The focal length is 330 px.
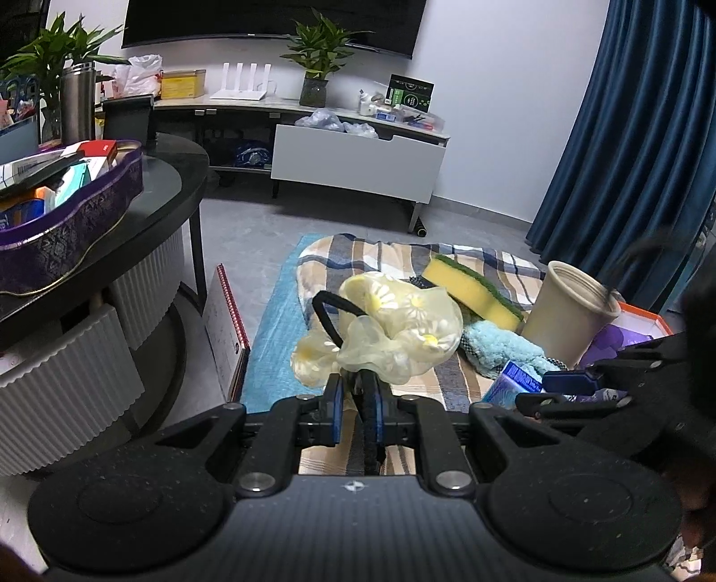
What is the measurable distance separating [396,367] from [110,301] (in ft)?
1.330

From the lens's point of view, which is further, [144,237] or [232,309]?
[232,309]

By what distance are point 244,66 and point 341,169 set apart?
29.50 inches

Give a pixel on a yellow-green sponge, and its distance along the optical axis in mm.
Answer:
(470,291), 283 mm

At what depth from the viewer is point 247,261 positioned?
3.455ft

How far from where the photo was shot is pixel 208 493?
5.4cm

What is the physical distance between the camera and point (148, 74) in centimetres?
96.0

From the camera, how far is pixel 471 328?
302mm

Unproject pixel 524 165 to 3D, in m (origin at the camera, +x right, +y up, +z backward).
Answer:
(0.929, 0.781, -1.585)

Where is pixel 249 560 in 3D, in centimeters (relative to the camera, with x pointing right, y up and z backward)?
(-1.8, -4.3, -4.3)

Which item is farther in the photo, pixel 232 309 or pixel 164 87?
pixel 164 87

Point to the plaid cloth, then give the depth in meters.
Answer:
(403, 255), 0.436 meters

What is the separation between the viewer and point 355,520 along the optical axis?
0.167 ft

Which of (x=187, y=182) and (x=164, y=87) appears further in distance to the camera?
(x=164, y=87)

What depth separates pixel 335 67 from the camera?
3.576 ft

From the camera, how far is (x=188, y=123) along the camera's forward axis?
1117 millimetres

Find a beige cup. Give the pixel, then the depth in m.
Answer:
(568,314), 0.254 m

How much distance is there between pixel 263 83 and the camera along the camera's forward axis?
122.1cm

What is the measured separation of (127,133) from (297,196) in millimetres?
1066

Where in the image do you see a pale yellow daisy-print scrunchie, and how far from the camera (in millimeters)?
[394,334], 131 millimeters

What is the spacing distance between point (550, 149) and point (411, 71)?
0.883m
